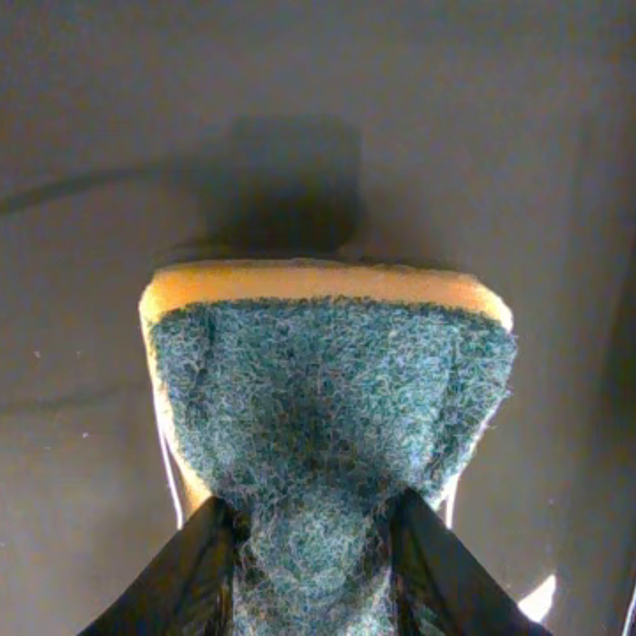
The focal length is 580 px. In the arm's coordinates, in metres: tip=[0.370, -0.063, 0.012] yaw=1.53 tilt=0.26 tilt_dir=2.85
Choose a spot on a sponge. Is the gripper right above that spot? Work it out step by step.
Sponge: at (329, 364)
Spot straight below the gripper: (312, 522)
Gap right in the picture ≈ 0.002 m
Gap up in the picture ≈ 0.029 m
Picture right, in the arm's axes = (cos(yaw), sin(yaw)) = (cos(1.53), sin(1.53)) = (0.041, 0.999)
Picture up, in the arm's axes = (-sin(yaw), cos(yaw)) = (-0.999, 0.041)
Move = gap right × picture right + gap up × picture up = 0.002 × (0.041, 0.999) + 0.029 × (-0.999, 0.041) = (-0.029, 0.003) m
New position = tip + move = (0.370, -0.063) + (-0.029, 0.003) = (0.341, -0.060) m
Length of the move = √((-0.029)² + 0.003²) = 0.029 m
Lined up (within 0.02 m)? 0.029 ≥ 0.02, so no
